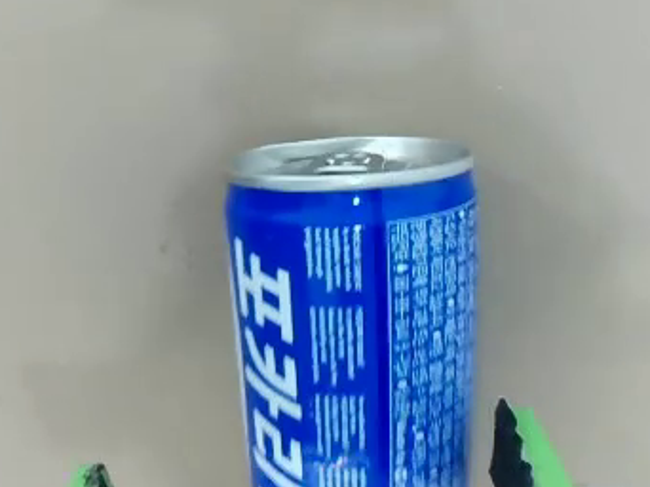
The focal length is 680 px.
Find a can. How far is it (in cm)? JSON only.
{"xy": [350, 233], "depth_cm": 11.4}
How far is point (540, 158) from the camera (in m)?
0.16
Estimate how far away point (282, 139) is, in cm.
16.2
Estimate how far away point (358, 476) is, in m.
0.13
